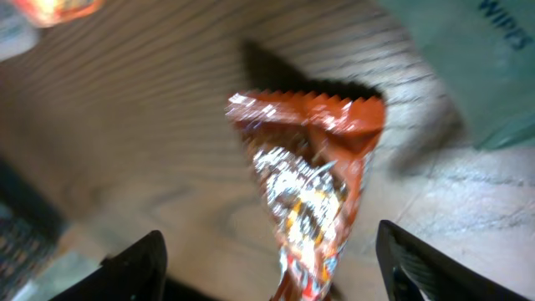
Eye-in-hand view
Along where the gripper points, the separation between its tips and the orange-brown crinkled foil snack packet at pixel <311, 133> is 0.6 inches.
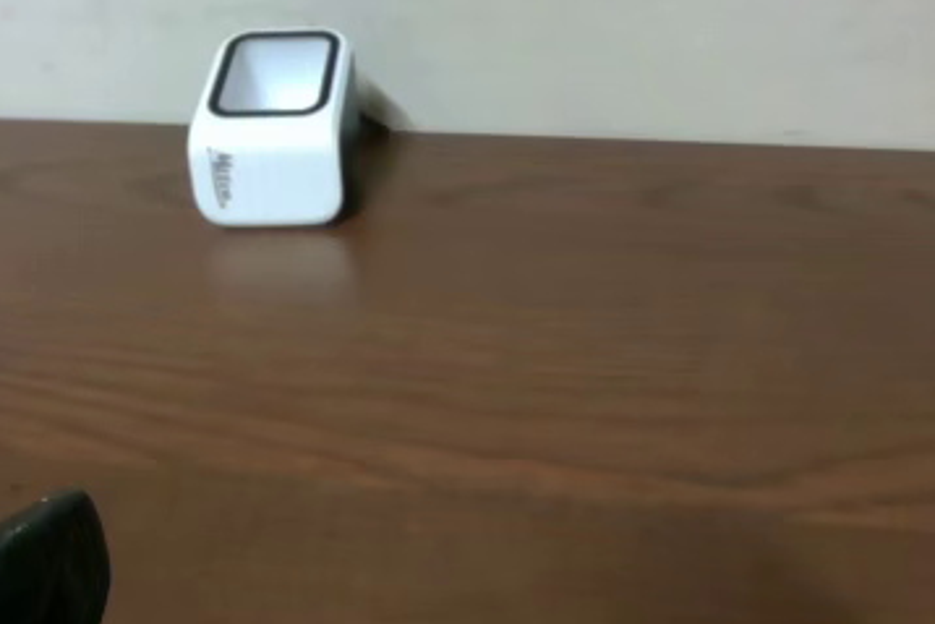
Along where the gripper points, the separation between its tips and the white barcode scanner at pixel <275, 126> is 15.5 inches.
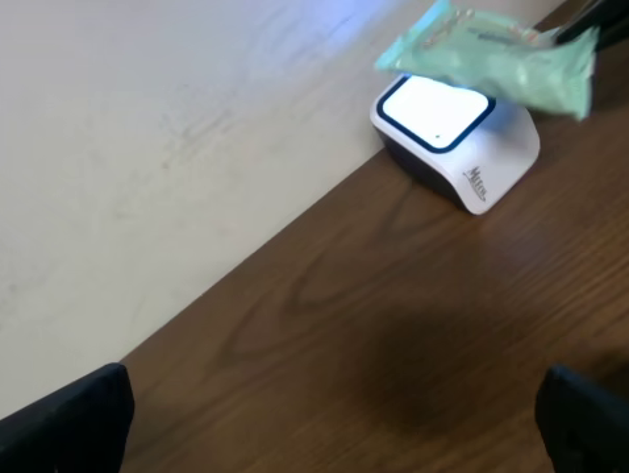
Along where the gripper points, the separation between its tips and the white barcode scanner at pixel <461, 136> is 10.7 inches.
